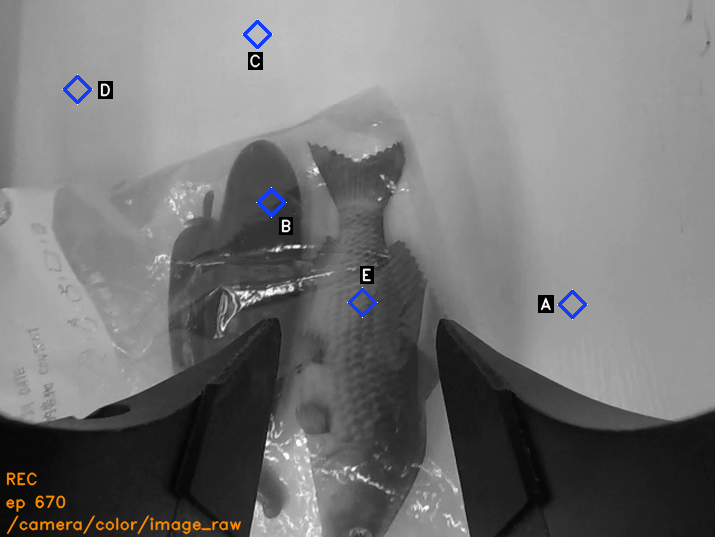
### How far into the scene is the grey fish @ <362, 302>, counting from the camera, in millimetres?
Depth: 209 mm.

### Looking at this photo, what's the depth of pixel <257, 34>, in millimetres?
Close to 276 mm.

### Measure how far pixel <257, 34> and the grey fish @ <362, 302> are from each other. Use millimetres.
Straight line: 191 mm.

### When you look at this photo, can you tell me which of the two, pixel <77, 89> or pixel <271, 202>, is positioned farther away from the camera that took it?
Looks like pixel <77, 89>.

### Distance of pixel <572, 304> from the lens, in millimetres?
Maybe 213 mm.

